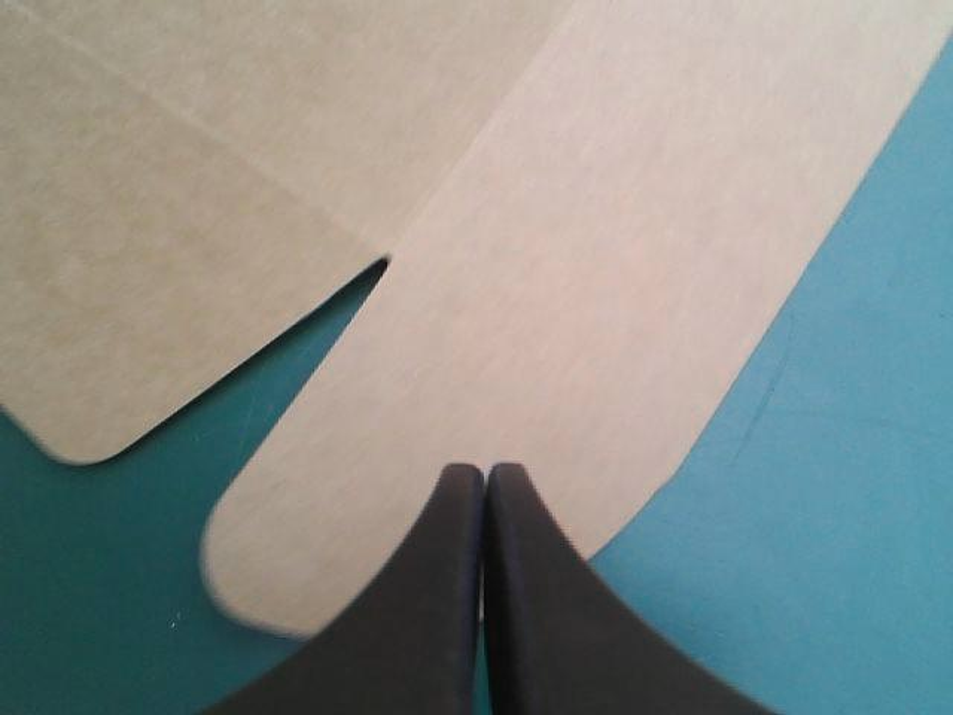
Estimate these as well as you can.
the narrow notch at <380, 271> depth along approach from the fingertips	10.1cm.
the narrow notch at <380, 271> left/right of gripper	Left.
